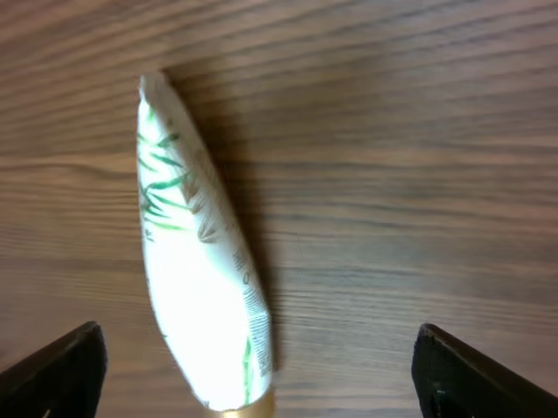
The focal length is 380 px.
* **lateral gap from the jaws to the cream Pantene tube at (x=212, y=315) (m; positive means right):** -0.022
* **gripper advance to level with the cream Pantene tube (m):** 0.072
